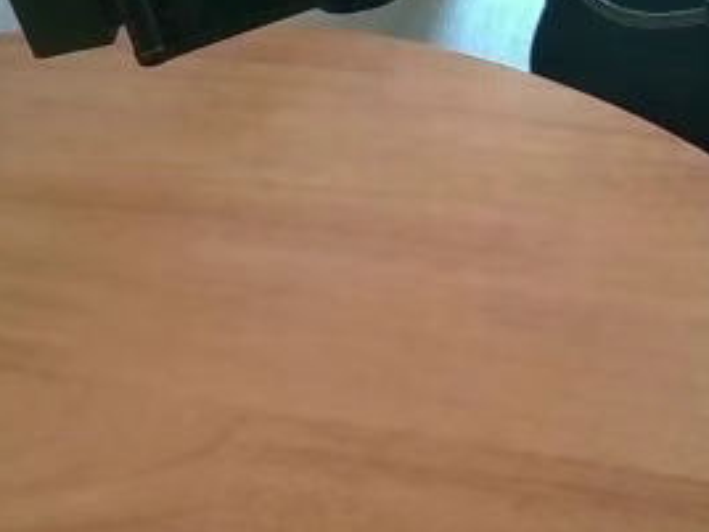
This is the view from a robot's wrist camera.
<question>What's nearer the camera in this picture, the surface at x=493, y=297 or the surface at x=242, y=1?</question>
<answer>surface at x=242, y=1</answer>
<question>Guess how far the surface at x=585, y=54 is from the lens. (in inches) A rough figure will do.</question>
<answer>41</answer>
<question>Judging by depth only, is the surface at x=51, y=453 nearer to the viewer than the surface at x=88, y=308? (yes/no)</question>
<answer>yes</answer>
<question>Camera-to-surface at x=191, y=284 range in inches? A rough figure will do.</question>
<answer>14</answer>
